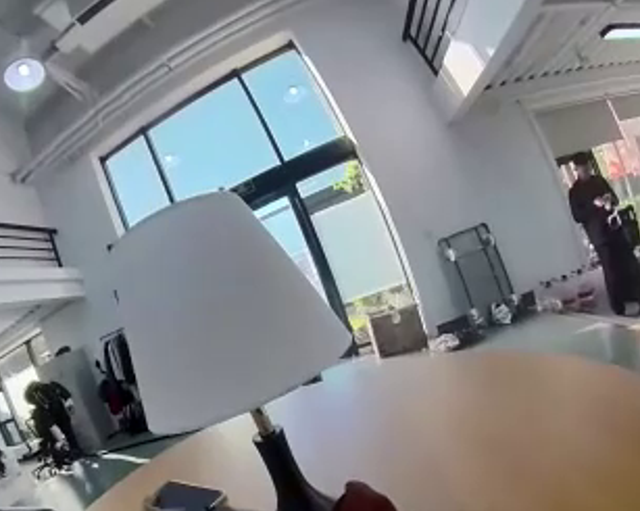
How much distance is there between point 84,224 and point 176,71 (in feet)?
8.34

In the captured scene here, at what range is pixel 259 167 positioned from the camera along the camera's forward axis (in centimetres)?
417.4

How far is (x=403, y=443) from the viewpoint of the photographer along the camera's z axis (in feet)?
1.38

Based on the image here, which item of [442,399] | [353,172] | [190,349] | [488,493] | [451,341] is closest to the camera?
[190,349]

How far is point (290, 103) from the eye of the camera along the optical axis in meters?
4.26

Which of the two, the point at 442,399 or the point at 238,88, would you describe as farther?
the point at 238,88

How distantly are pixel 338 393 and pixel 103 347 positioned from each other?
14.265 ft

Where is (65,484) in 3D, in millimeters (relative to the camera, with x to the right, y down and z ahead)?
(-2442, 2192, 1837)

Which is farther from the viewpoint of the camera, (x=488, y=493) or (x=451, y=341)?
(x=451, y=341)

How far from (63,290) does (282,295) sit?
473.1 cm

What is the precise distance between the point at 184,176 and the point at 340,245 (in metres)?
2.30

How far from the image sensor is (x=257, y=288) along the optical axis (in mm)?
230

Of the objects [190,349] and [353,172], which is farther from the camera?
[353,172]

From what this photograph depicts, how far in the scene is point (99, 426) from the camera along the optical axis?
315.5cm

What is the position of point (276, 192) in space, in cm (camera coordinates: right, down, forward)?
(-52.4, -79.2, 408.9)

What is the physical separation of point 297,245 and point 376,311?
126.4 cm

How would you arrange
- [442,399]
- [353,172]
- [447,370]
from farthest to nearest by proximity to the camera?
1. [353,172]
2. [447,370]
3. [442,399]

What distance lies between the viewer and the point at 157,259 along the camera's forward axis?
0.22 meters

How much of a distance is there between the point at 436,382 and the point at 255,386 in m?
0.55

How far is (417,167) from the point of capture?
3.85 metres

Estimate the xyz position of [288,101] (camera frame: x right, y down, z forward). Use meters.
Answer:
(-0.320, -2.042, 4.259)

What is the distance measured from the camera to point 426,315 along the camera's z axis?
366.0 centimetres

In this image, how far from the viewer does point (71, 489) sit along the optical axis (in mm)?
1736
